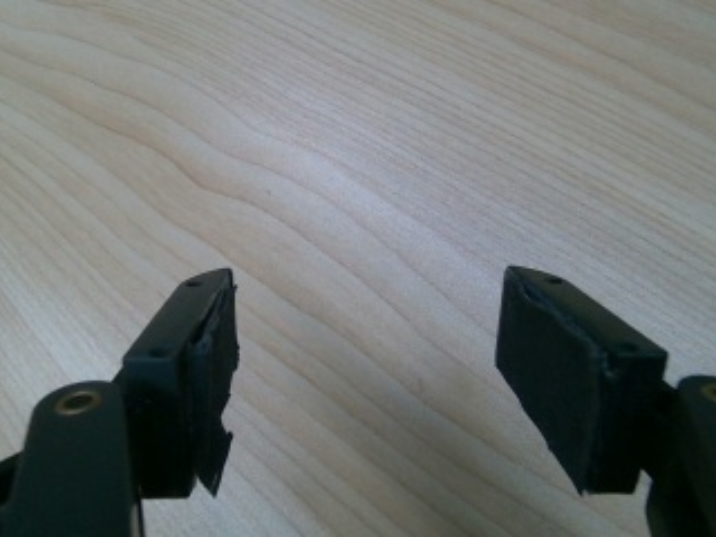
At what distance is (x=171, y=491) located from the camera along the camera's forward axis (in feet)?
0.224

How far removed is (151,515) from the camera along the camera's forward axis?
0.120m

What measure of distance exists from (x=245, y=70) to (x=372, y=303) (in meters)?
0.103

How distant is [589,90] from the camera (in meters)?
0.162

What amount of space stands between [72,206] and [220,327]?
112 mm

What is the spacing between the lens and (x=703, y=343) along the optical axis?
0.424ft

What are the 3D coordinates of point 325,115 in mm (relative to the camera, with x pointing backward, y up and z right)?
(-167, 53, -11)

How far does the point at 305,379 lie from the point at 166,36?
149 millimetres

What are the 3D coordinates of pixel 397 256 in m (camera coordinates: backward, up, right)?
(-0.144, 0.004, 0.011)

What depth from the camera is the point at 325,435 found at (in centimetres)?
12.6

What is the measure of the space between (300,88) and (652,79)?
11.5cm

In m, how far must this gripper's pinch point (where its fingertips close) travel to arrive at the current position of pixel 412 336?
0.029

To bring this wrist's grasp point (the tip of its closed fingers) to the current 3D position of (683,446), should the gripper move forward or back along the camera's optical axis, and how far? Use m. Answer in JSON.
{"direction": "back", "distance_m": 0.051}

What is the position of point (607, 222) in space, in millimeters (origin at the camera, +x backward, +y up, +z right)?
(-144, 13, 71)

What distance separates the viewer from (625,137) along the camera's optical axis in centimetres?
15.4

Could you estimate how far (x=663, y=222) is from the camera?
5.61 inches

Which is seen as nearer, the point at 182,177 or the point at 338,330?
the point at 338,330

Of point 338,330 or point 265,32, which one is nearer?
point 338,330

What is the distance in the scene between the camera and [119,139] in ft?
0.559

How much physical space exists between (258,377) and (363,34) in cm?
12.9

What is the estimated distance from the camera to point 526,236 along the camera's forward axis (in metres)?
0.144

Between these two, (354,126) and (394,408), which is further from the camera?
(354,126)

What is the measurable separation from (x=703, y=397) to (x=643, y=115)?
120mm

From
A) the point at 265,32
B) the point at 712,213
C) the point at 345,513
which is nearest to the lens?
the point at 345,513

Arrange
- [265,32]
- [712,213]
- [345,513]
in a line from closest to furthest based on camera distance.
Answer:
[345,513], [712,213], [265,32]

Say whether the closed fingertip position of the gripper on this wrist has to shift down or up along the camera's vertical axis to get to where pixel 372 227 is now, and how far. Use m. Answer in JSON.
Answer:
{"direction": "up", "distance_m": 0.019}

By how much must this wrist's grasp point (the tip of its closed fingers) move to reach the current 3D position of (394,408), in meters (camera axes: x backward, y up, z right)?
(-0.015, -0.030, 0.008)
